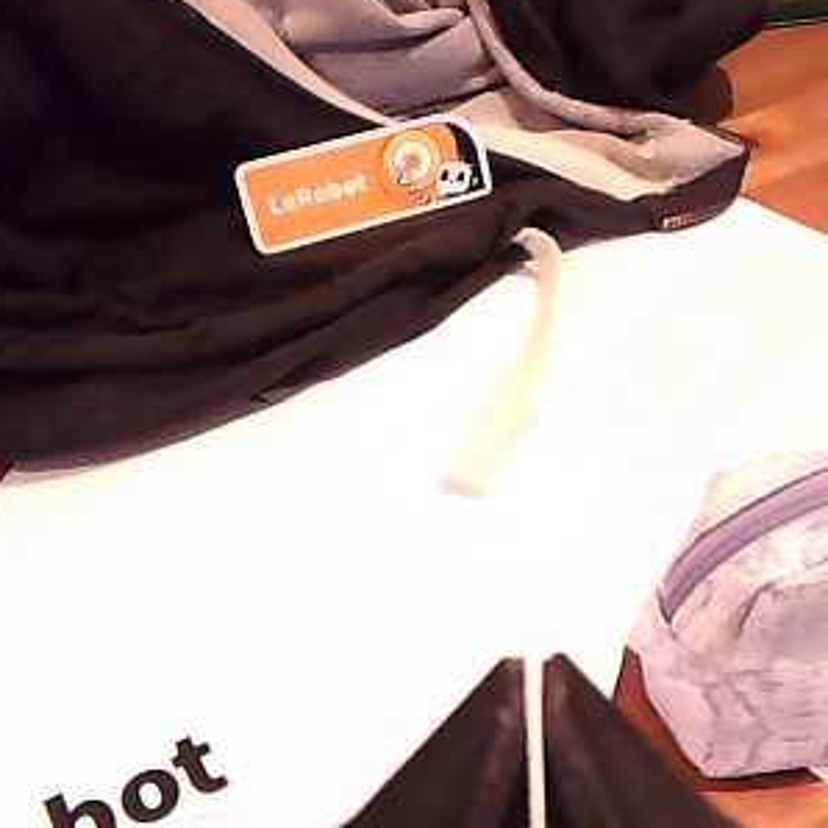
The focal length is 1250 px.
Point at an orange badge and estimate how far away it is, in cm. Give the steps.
Location: (365, 187)
Endpoints: (243, 213), (484, 150)
Apparent span = √((484 - 243)² + (213 - 150)²) = 249 px
Actual span ≈ 10.1 cm
Distance from the camera = focal length × actual span / apparent span = 1250 × 10.1 / 249 = 50.7 cm
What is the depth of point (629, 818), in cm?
9.5
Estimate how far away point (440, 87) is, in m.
0.528
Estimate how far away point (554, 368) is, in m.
0.437
